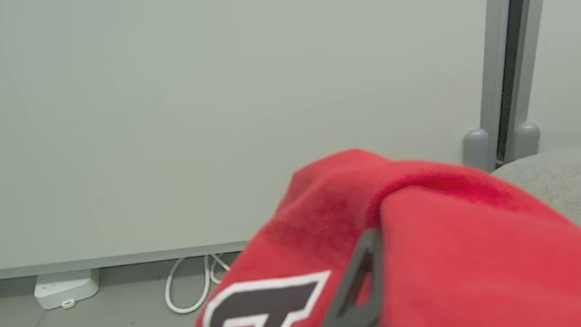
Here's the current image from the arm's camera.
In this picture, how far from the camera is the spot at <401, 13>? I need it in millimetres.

Roughly 623 millimetres

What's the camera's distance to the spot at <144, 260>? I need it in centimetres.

Roughly 86.7 centimetres

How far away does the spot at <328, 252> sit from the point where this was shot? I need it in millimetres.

Roughly 106 millimetres

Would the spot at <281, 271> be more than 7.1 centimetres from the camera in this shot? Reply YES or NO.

YES

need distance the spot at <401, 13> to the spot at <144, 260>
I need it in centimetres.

Roughly 57.4 centimetres

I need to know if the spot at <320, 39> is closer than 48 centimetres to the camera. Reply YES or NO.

NO

